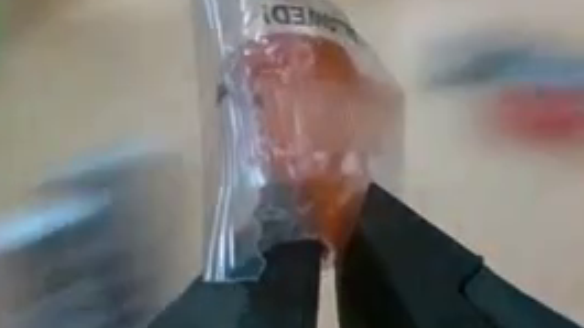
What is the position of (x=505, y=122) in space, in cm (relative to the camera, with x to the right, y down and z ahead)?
(9.1, -1.9, 31.0)

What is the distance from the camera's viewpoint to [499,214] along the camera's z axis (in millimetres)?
283

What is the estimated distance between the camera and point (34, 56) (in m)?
0.314

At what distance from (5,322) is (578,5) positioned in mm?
298

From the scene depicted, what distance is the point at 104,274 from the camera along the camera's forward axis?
24.4 cm

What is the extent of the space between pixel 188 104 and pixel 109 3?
7.6 cm

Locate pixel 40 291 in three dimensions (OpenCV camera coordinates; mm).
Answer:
(-84, 42, 241)

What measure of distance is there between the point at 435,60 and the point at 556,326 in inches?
10.80

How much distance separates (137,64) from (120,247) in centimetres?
9.8

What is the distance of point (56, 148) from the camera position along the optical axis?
28.6 cm

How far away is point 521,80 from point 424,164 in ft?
0.219

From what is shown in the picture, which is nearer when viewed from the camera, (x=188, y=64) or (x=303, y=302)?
(x=303, y=302)

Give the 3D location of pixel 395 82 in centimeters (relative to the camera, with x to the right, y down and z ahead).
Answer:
(4.6, -3.7, 31.9)

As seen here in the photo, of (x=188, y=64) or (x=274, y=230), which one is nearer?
(x=274, y=230)

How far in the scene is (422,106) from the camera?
313mm

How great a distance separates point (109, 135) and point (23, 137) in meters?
0.035

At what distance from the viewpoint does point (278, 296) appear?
0.229 feet

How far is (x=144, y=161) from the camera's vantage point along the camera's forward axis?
28.6 cm

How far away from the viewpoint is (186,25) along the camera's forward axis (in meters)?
0.332

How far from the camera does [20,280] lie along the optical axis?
24.3 centimetres

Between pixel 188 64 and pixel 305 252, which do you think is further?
pixel 188 64
